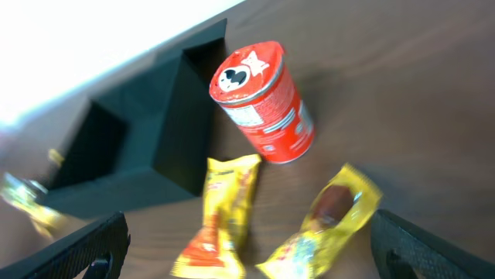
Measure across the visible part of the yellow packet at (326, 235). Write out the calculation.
True span ~ 3.5 cm
Edges: (305, 217), (342, 248)
Apparent span = sqrt((342 - 305)**2 + (248 - 217)**2) = 48 px
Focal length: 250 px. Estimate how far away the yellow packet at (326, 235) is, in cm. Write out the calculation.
Distance from the camera = focal length * true span / apparent span = 250 * 3.5 / 48 = 18.2 cm
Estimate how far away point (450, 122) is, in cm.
20.9
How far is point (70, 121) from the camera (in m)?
0.616
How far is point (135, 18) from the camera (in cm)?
63.1
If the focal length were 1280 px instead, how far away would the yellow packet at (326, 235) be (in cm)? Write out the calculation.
Distance from the camera = focal length * true span / apparent span = 1280 * 3.5 / 48 = 93.3 cm
